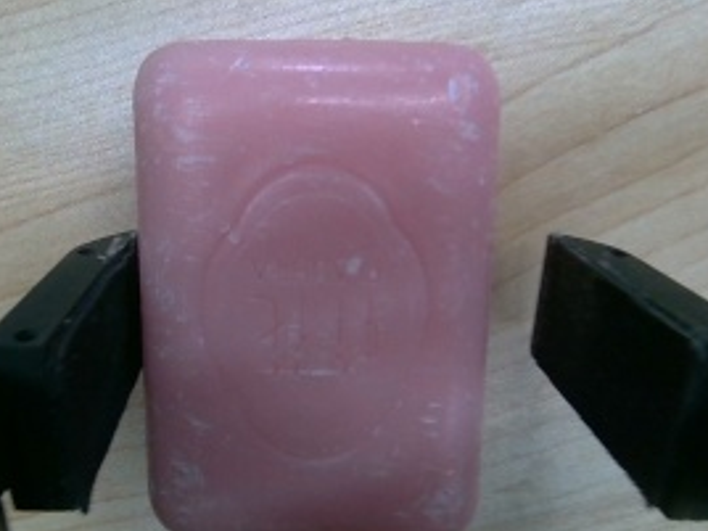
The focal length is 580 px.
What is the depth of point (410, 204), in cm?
8.2
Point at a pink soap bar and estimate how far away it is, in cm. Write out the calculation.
Location: (315, 143)
Endpoints: (143, 293), (487, 293)
Apparent span = 487 - 143 = 344 px
Actual span ≈ 4.7 cm
Depth = focal length * actual span / apparent span = 580 * 4.7 / 344 = 7.9 cm
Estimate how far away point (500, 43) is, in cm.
10.5
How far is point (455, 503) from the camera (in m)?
0.088
